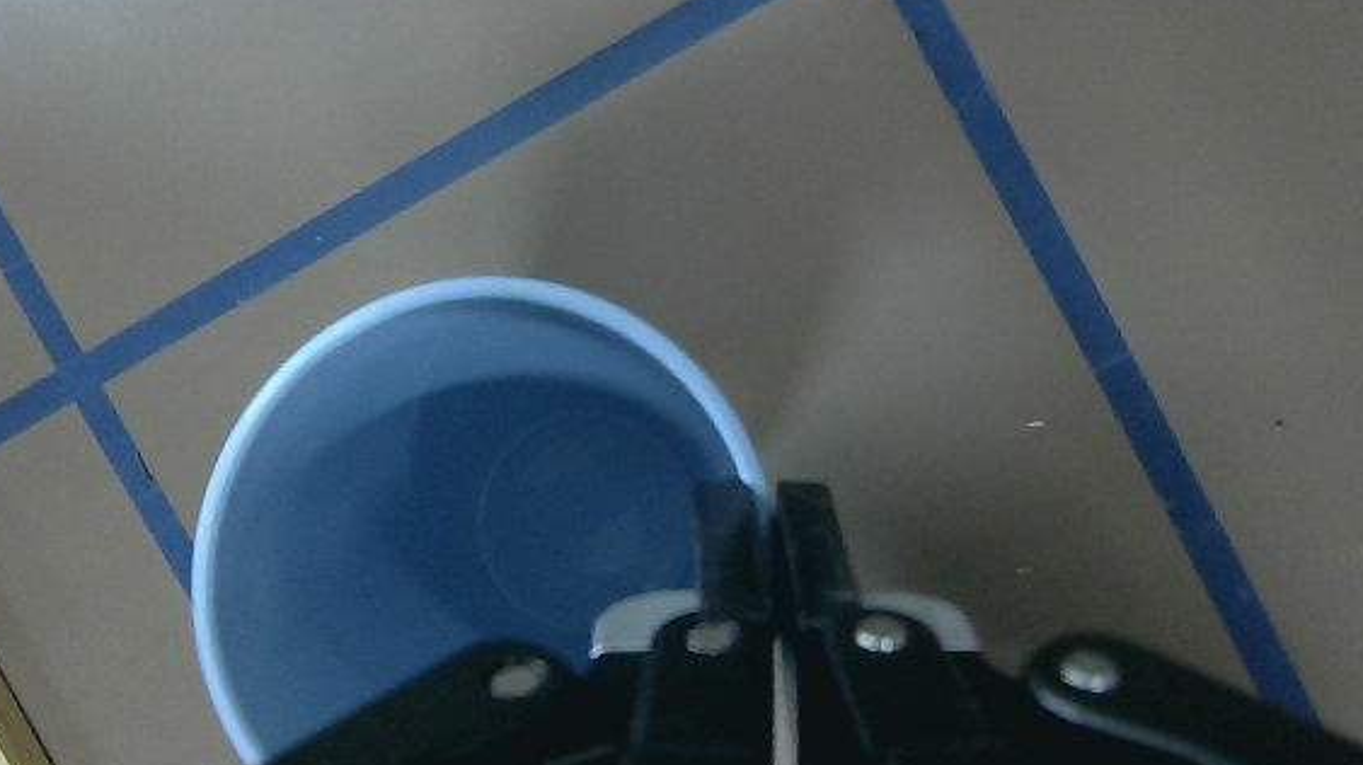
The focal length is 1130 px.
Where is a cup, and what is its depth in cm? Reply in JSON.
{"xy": [468, 466], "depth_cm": 23.4}
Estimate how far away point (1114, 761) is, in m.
0.10
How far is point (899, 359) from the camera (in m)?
0.27
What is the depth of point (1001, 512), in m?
0.27
